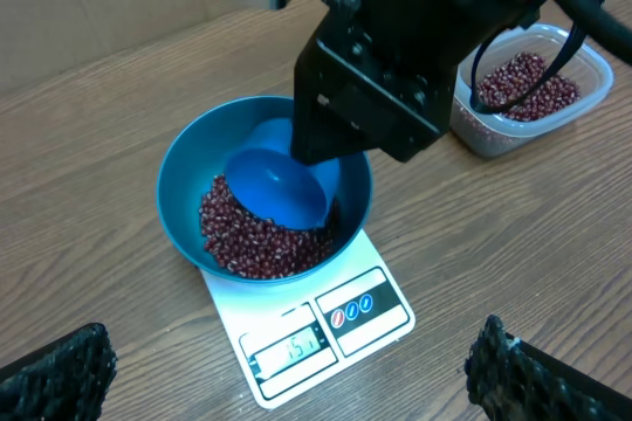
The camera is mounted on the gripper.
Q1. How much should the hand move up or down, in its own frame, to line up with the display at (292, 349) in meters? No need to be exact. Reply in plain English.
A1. Jog 0.17 meters down.

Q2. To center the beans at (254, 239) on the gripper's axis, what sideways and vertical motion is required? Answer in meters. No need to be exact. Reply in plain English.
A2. It's 0.04 meters left and 0.09 meters down.

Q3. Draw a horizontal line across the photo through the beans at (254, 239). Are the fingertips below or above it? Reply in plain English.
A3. In the photo, the fingertips are below the beans at (254, 239).

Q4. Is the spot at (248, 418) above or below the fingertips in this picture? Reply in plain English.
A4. The spot at (248, 418) appears below the fingertips in the picture.

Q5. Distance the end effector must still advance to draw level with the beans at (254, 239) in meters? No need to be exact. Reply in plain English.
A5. Roughly 0.21 meters ahead of the tips.

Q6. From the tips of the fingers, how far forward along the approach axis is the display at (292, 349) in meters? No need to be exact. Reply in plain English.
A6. Still 0.17 meters.

